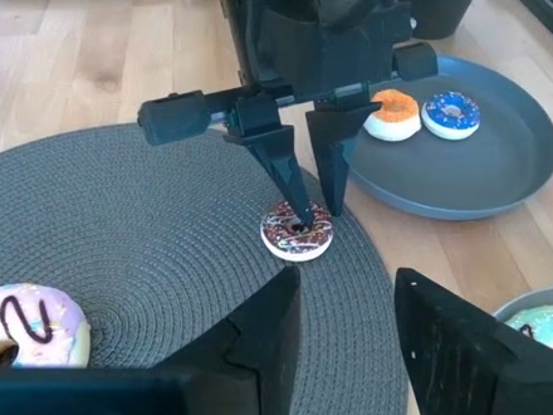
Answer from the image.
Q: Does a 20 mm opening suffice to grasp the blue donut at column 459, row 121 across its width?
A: No
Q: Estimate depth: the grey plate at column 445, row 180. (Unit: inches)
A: 13 in
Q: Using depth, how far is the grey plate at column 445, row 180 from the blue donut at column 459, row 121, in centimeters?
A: 6 cm
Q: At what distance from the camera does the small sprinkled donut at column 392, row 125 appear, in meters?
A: 0.33 m
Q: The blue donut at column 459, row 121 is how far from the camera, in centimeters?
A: 34 cm
